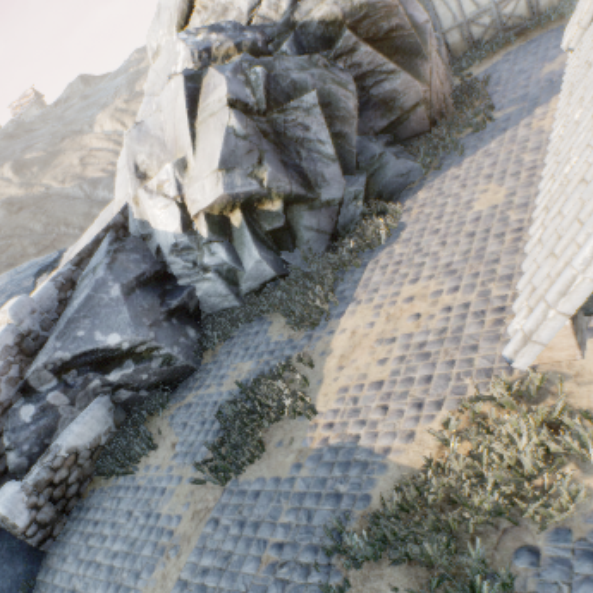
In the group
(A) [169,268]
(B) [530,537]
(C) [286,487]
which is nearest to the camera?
(B) [530,537]

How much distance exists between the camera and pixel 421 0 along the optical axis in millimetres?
18268

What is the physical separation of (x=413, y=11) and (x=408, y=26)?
2.96ft

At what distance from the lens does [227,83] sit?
1256cm

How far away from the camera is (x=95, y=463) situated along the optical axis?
32.9 ft

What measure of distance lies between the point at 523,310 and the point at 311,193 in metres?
9.83

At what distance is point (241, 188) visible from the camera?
479 inches

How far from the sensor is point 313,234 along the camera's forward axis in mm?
12558

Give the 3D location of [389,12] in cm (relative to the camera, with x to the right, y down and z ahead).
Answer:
(190, -626, 1419)

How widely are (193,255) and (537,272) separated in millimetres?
10308

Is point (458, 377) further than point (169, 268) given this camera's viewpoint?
No

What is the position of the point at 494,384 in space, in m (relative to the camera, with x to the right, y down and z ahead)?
(2.27, 1.09, 6.90)

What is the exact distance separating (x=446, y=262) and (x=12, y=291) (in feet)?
42.4

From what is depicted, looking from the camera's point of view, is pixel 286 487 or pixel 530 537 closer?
pixel 530 537

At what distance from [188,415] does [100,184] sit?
4519 cm

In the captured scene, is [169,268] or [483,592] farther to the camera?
[169,268]

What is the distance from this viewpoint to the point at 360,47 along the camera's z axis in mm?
13709

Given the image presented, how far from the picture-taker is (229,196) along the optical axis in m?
12.2

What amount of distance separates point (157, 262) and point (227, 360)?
3650mm

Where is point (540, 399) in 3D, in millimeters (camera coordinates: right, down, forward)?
(2668, 1212, 6610)

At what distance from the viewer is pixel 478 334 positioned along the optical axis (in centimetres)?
805

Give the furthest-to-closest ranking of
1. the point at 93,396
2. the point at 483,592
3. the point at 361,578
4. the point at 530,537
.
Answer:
the point at 93,396 → the point at 361,578 → the point at 530,537 → the point at 483,592

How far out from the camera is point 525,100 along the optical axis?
13884 millimetres
